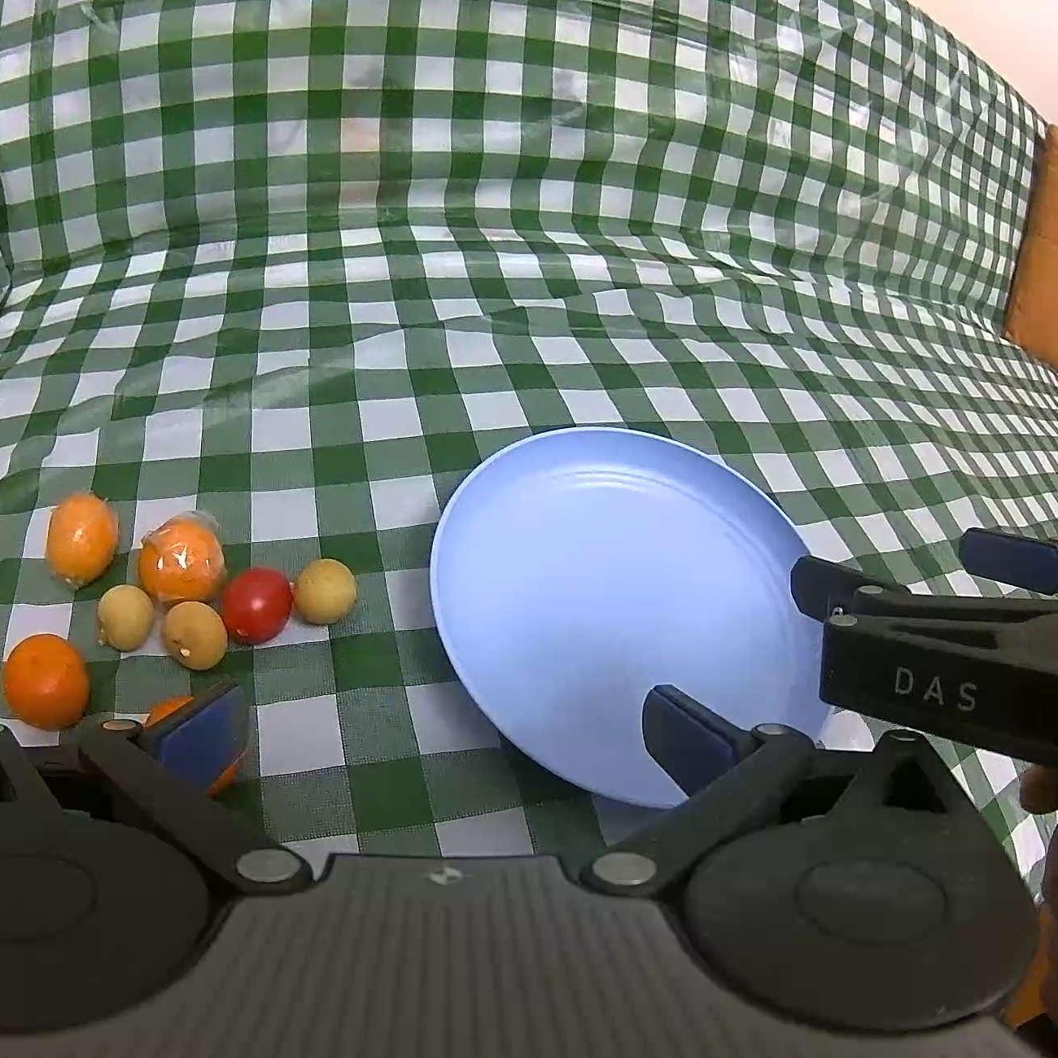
Input: Give the pixel coordinates of any oranges. (Use absent if it's out of view.)
Output: (80, 542)
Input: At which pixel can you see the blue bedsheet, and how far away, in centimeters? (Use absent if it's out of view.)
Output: absent
